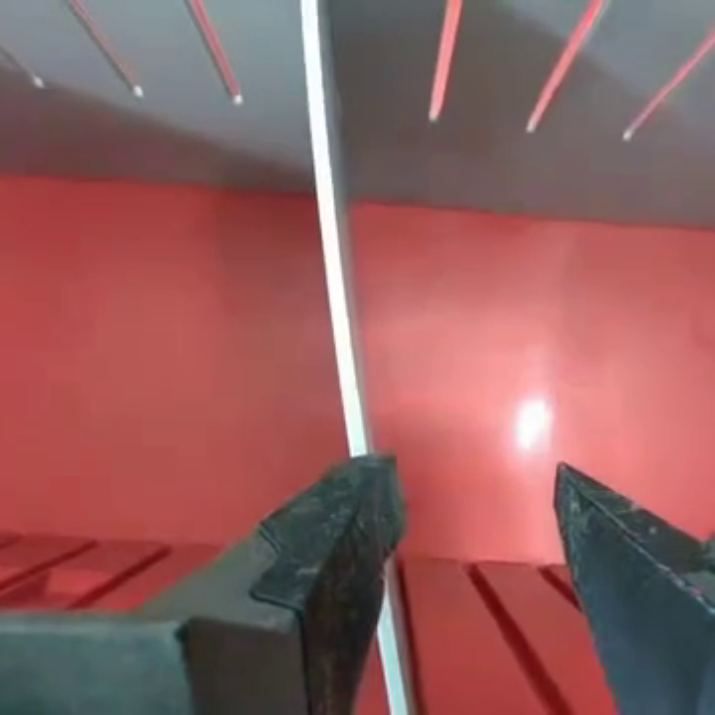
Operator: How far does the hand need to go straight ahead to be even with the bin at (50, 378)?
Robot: About 0.125 meters.
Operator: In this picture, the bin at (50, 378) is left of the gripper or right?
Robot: Hmm, left.
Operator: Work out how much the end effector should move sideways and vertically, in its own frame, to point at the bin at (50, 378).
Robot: It's 0.142 meters left and 0.031 meters down.
